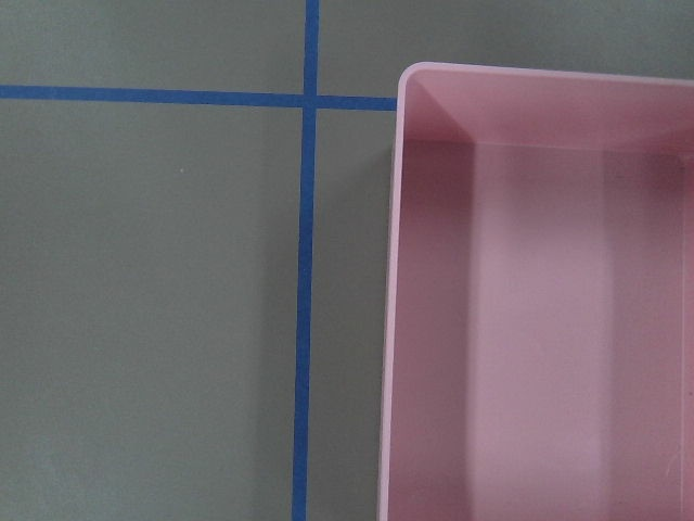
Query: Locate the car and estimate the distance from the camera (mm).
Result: no car in this image
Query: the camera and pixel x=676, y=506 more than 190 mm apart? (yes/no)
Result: yes
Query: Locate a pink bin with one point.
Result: x=435, y=326
